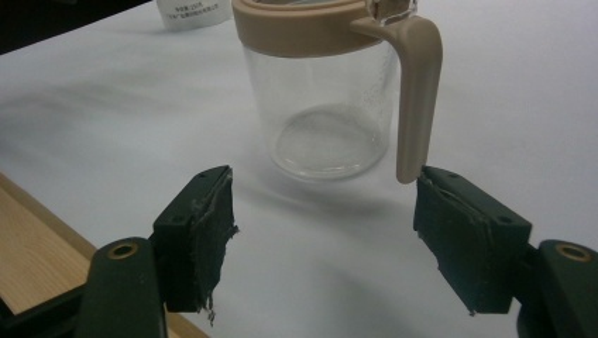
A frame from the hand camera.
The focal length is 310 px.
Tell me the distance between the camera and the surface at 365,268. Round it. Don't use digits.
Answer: Fourteen centimetres
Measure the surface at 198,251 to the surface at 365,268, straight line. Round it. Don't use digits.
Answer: Nine centimetres
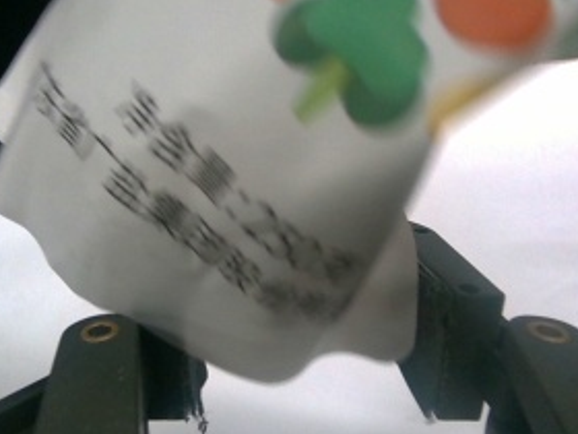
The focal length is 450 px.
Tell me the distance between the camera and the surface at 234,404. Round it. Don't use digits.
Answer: Eighteen centimetres
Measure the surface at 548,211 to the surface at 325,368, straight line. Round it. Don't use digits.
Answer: Fifteen centimetres
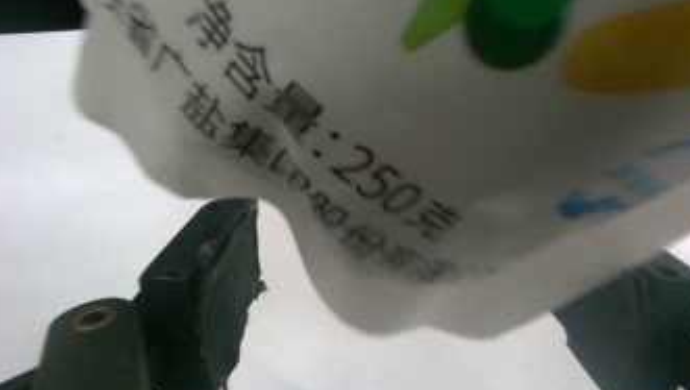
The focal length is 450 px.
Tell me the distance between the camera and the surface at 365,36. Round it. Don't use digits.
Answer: Six centimetres
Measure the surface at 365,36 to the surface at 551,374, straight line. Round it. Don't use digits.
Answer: Fifteen centimetres
